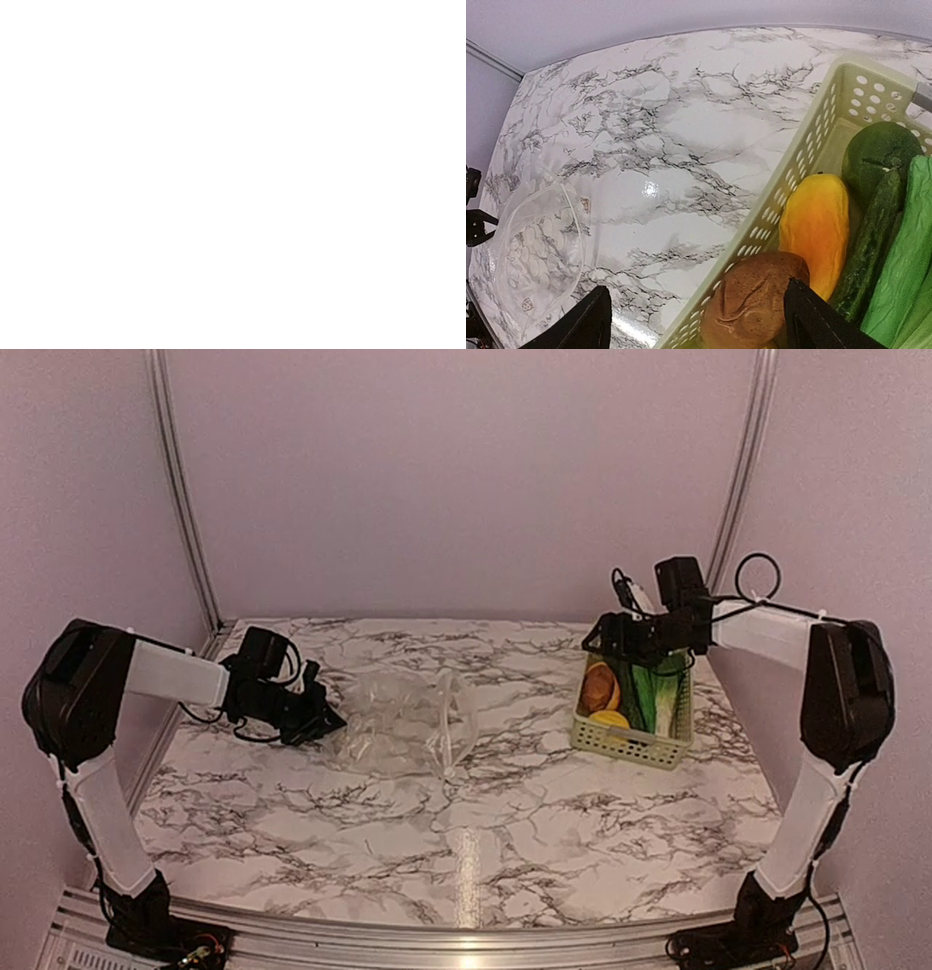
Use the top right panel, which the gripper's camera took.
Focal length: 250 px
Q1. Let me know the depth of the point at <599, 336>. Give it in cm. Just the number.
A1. 8.0

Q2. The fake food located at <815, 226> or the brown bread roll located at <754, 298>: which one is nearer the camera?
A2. brown bread roll

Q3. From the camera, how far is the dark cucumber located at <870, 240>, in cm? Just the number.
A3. 12.7

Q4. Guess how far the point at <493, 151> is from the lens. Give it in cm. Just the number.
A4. 62.3

